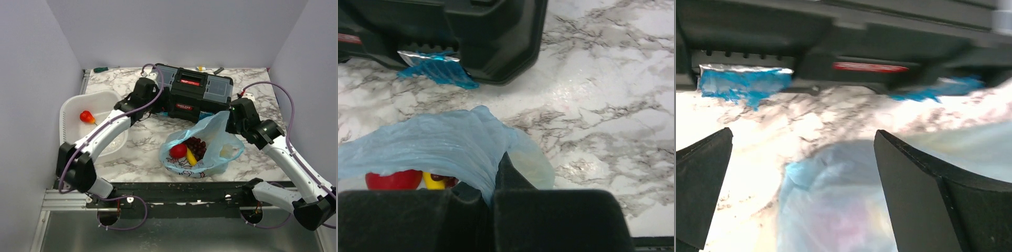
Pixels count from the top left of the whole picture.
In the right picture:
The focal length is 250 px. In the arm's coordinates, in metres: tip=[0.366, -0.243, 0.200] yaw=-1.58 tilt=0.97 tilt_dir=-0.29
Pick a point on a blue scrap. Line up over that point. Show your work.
Blue scrap: at (743, 80)
Going straight down, the gripper lands at: (754, 125)
Offset right in the picture: about -0.029 m
Offset up in the picture: about 0.040 m
Picture right, in the arm's axes = (cos(yaw), sin(yaw)) = (cos(-1.58), sin(-1.58)) = (-0.009, -1.000)
Picture up, in the arm's axes = (-sin(yaw), cos(yaw)) = (1.000, -0.009)
Move = offset right * picture right + offset up * picture up = -0.029 * (-0.009, -1.000) + 0.040 * (1.000, -0.009) = (0.040, 0.029) m
Goal = tip + move = (0.366, -0.243) + (0.040, 0.029) = (0.406, -0.214) m
Distance to move = sqrt(0.040^2 + 0.029^2) = 0.049 m
Already lined up (within 0.02 m)? 0.049 >= 0.02, so no
